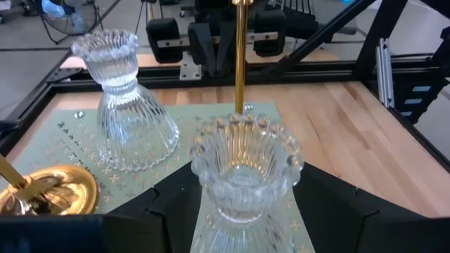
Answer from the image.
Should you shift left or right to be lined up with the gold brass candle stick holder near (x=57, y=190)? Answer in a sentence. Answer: I'd say left.
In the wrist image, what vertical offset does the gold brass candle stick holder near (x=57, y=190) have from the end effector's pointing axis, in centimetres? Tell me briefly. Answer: A correction of 3.4 centimeters down.
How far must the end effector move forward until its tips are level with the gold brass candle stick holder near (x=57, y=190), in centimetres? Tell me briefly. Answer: 2.9 centimeters along the approach axis.
